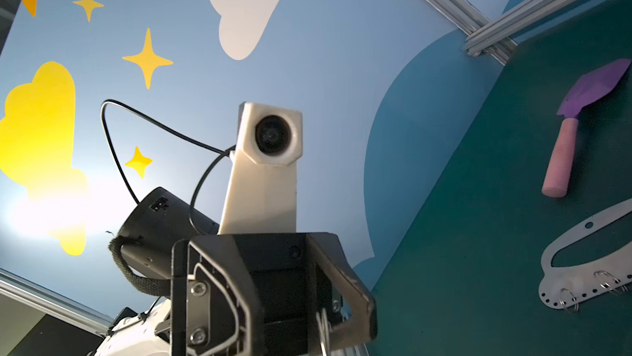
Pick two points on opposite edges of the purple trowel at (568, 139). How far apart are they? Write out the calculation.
True size: about 20.1 cm
Opposite edges: (542, 193), (604, 65)
Size in pixels = sqrt((604 - 542)^2 + (193 - 65)^2) = 142 px
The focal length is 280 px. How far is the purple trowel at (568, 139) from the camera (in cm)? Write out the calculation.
Distance = focal length * true size / size in pixels = 280 * 20.1 / 142 = 39.6 cm
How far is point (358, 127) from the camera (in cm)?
68.2
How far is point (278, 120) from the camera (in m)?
0.160
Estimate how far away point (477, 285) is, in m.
0.424
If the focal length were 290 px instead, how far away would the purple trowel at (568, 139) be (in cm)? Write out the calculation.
Distance = focal length * true size / size in pixels = 290 * 20.1 / 142 = 41.0 cm
